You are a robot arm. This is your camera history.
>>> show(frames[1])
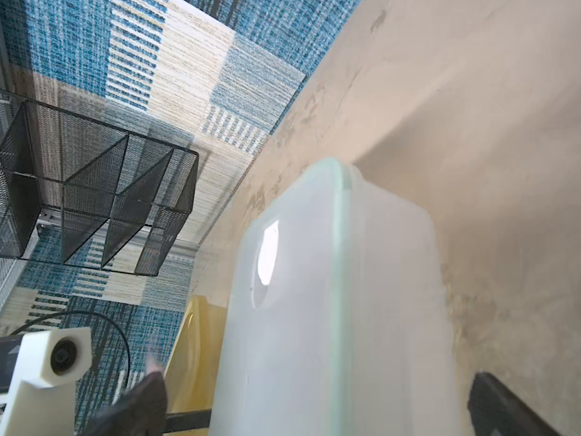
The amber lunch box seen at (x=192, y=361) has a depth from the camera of 12.2 in.
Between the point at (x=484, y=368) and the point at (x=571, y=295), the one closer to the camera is the point at (x=571, y=295).
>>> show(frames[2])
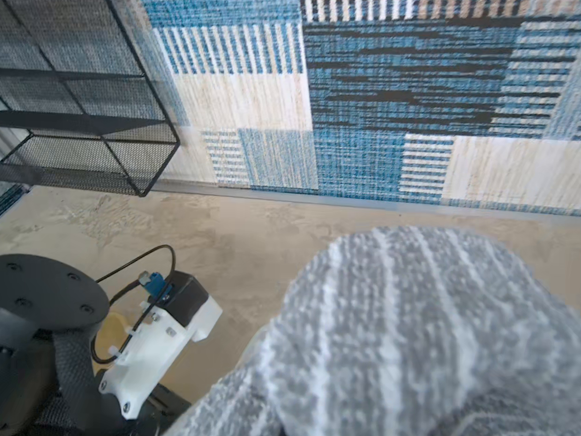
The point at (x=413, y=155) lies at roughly 18.7 in from the camera.
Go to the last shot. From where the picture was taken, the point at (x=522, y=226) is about 17.2 in away.
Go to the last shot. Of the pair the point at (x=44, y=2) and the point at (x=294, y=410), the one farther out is the point at (x=44, y=2).
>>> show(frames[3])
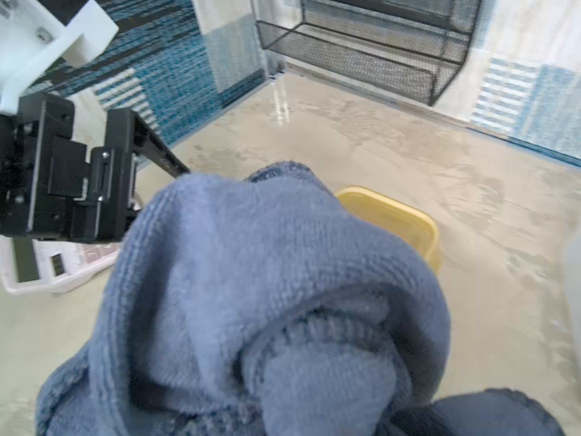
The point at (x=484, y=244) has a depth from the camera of 14.3 in.
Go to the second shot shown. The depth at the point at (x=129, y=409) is 8.8 in.
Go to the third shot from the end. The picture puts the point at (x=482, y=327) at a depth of 5.4 in.
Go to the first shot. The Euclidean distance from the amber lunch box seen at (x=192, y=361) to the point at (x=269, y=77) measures 14.8 in.
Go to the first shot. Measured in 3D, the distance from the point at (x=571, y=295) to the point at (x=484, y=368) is 1.8 in.
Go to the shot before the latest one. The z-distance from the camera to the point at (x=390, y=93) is 16.6 in.
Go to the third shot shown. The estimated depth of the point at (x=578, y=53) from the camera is 14.7 in.
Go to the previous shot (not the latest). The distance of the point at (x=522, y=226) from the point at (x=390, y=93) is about 10.6 in.
